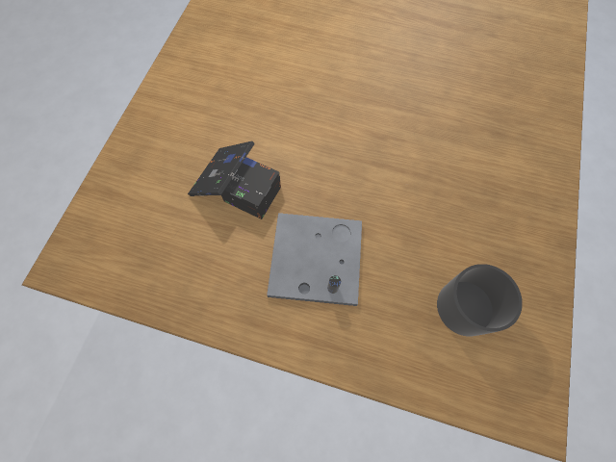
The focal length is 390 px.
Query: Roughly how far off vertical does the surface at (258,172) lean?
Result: About 90°
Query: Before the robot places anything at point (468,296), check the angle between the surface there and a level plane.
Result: About 0°
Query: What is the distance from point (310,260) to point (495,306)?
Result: About 25.8 cm
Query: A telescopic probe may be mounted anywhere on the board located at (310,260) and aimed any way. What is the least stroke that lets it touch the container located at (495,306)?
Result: About 11.0 cm
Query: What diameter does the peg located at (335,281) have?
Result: About 1.5 cm
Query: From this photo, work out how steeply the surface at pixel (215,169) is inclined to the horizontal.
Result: About 43°
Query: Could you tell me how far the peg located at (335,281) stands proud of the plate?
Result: About 3.7 cm
